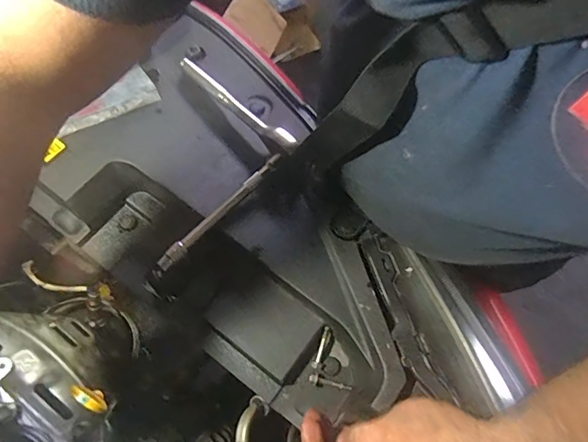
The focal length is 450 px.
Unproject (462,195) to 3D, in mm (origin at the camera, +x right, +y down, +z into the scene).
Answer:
(110, -16, 292)

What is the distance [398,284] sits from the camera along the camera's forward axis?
42.9 centimetres

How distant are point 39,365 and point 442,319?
0.424 metres

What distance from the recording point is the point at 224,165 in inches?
19.02

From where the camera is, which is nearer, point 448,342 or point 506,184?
point 506,184

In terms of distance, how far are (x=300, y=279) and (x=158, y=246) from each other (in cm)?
15.7

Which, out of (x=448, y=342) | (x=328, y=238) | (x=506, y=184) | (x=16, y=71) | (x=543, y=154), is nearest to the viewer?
(x=16, y=71)

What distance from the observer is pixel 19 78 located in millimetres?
195

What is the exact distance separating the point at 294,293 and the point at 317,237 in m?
0.059

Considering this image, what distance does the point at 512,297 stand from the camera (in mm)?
542

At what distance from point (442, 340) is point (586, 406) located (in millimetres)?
132

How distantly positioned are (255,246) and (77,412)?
262 mm

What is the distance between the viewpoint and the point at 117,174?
470mm

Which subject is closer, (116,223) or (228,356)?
(228,356)

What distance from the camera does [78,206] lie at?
459 millimetres

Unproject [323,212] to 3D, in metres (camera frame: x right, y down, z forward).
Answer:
(0.029, -0.009, 0.454)

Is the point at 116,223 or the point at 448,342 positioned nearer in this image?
the point at 448,342

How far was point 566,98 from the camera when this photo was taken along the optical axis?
0.207 meters

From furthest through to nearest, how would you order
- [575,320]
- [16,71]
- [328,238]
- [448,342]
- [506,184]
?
[575,320], [328,238], [448,342], [506,184], [16,71]

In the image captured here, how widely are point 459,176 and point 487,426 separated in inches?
6.30

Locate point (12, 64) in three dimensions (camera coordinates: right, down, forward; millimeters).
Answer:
(-119, -66, 189)

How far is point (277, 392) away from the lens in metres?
0.429

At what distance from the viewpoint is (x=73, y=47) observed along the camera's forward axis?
0.194 metres
